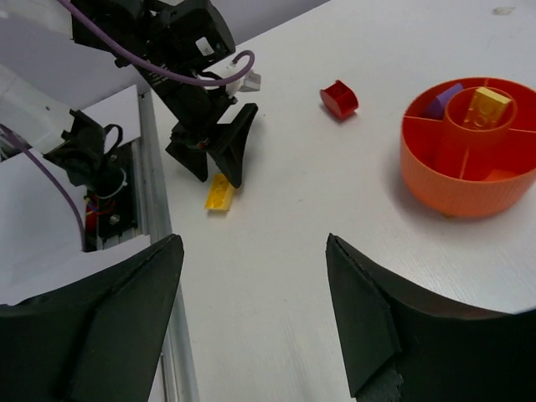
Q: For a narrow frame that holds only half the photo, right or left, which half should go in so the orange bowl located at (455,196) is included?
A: Right
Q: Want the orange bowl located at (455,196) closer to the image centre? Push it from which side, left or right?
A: Right
